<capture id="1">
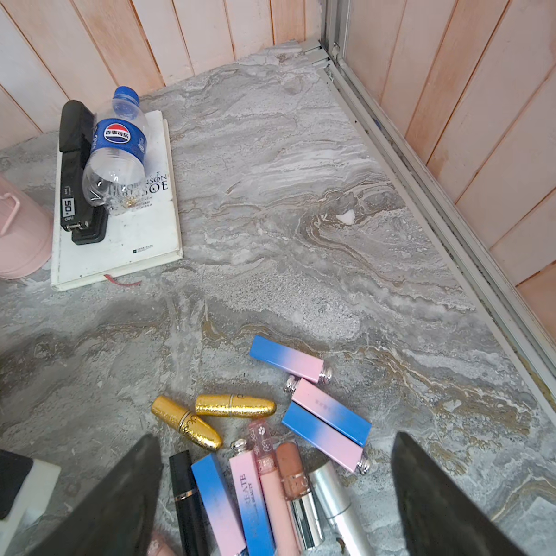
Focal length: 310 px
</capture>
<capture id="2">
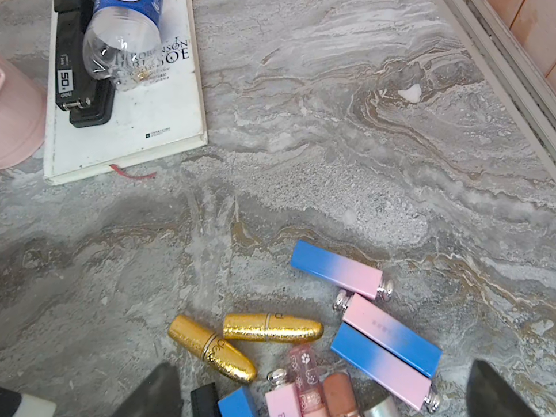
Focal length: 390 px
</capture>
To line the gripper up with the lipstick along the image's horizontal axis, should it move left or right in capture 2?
left
